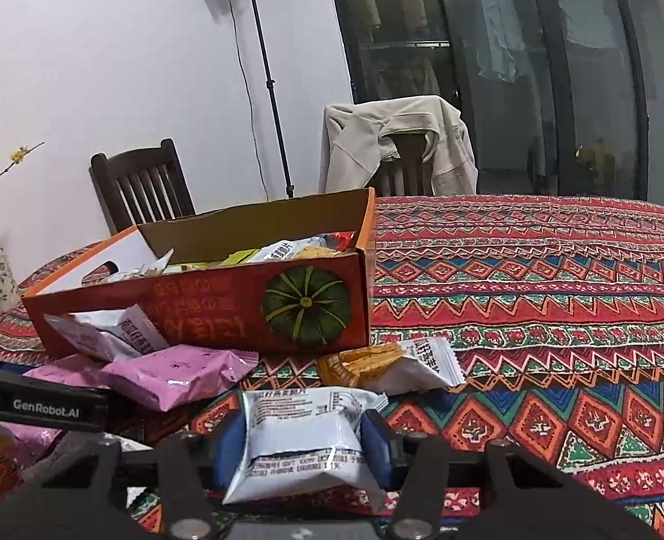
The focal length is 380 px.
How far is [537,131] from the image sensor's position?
6.412ft

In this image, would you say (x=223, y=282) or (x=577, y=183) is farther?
(x=577, y=183)

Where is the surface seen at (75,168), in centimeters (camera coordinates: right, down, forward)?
(-65.8, -29.6, 80.4)

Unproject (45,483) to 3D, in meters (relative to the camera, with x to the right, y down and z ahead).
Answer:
(-0.061, 0.043, 0.053)

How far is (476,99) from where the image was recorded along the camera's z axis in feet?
6.557

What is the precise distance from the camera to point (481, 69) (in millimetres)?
2015

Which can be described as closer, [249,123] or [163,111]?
[163,111]

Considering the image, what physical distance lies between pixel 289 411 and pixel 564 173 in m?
2.226

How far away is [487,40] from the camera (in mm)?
1948

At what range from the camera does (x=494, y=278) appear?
1.069ft

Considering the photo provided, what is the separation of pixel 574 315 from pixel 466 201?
15.87 inches

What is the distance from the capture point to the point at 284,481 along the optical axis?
0.332 feet

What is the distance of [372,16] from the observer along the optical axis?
1.799 metres

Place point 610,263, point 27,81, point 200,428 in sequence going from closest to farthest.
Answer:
point 200,428 < point 610,263 < point 27,81

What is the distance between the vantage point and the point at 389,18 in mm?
1792

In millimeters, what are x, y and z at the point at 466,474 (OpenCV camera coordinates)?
(35, 50, 81)

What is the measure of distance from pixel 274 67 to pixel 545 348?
1.869 meters

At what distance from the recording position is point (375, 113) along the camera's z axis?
48.81 inches

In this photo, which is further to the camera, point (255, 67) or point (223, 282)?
point (255, 67)

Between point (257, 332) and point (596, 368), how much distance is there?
0.229 meters

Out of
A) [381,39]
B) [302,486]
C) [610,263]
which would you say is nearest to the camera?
[302,486]

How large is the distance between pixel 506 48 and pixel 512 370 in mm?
2502

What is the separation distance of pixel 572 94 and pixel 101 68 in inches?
86.41
